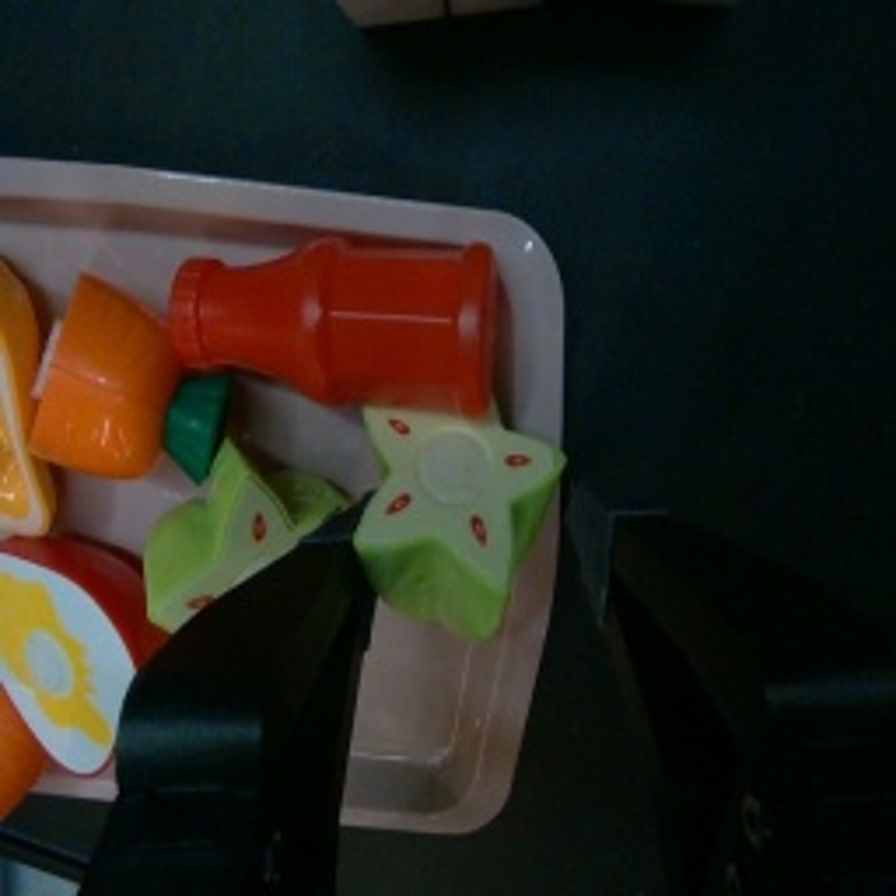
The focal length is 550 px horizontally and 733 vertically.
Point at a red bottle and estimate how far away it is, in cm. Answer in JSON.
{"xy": [337, 323], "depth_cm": 12.0}
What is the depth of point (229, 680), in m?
0.073
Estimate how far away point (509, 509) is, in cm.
11.9
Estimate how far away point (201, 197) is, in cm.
13.1
